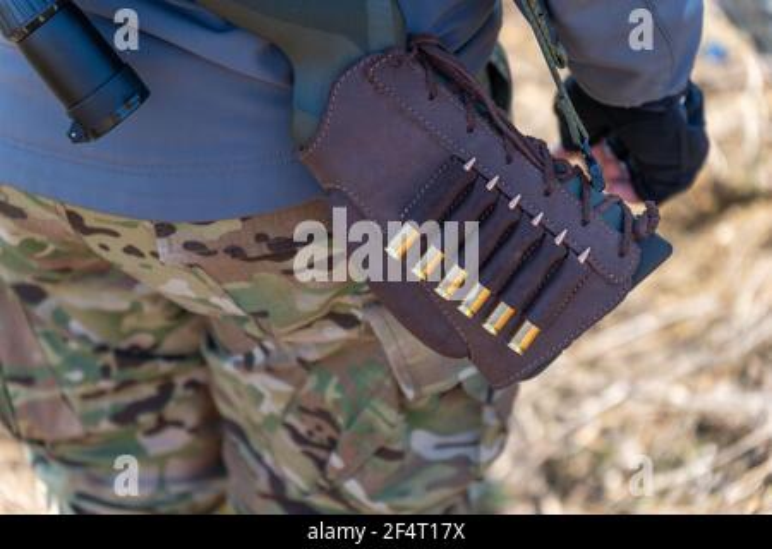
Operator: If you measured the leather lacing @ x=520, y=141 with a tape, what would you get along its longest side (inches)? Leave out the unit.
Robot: 7
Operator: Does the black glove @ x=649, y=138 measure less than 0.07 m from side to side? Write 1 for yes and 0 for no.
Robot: 0
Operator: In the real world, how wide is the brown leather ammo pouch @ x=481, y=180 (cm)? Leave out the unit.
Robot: 15
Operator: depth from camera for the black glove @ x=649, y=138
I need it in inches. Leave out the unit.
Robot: 52
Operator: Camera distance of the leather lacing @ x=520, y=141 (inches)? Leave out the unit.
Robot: 46
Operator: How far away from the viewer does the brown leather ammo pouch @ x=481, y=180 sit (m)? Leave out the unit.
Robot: 1.16
